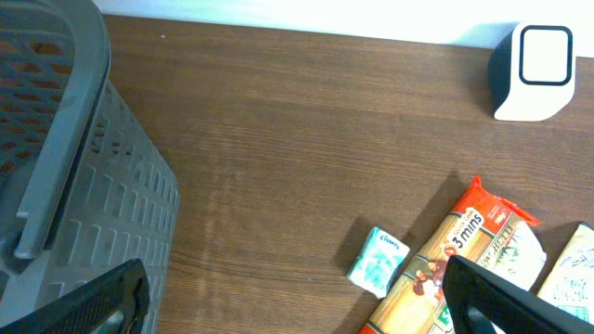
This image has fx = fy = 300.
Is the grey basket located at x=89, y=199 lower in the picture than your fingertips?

No.

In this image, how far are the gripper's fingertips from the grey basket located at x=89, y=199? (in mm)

About 165 millimeters.

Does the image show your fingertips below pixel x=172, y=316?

No.

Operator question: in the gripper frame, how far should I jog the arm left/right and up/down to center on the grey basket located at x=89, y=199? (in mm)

Left by 133 millimeters, down by 30 millimeters.

